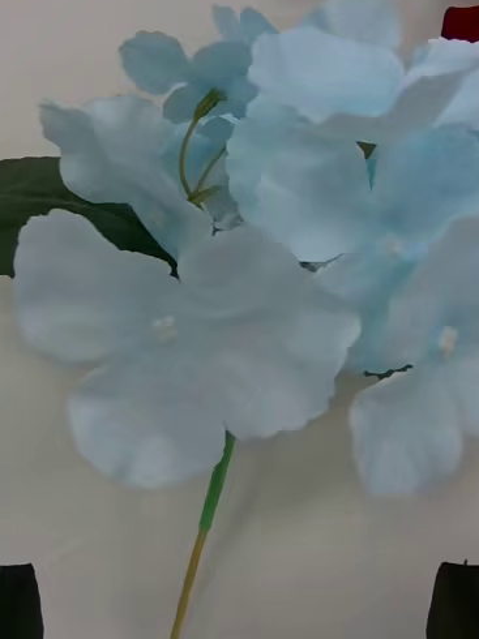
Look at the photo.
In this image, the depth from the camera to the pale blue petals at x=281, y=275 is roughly 9.1 centimeters.
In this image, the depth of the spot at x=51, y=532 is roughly 17.4 centimeters.
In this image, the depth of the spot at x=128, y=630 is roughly 17.0 centimeters.
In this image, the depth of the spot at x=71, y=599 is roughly 17.1 centimeters.
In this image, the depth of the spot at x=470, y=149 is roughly 9.2 centimeters.
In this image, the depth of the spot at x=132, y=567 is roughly 17.4 centimeters.
